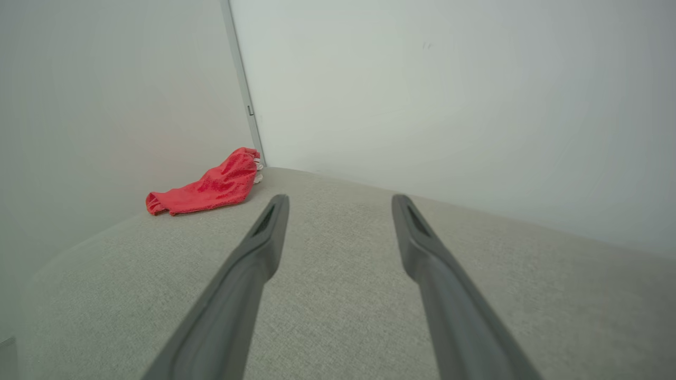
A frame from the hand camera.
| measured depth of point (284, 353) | 21.5 cm |
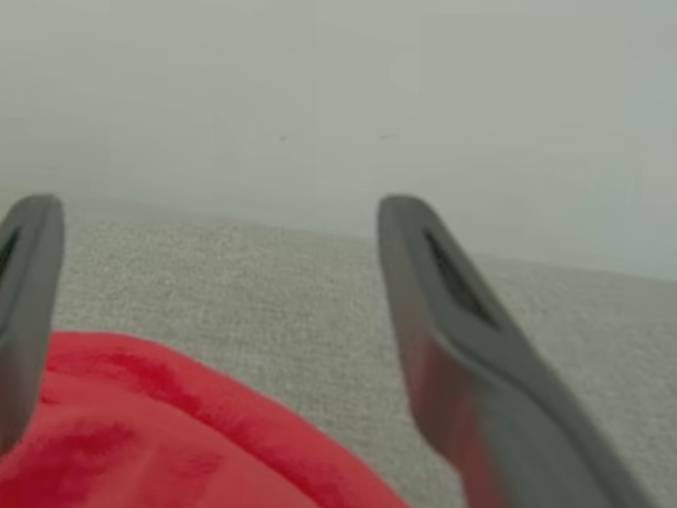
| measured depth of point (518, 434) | 7.7 cm |
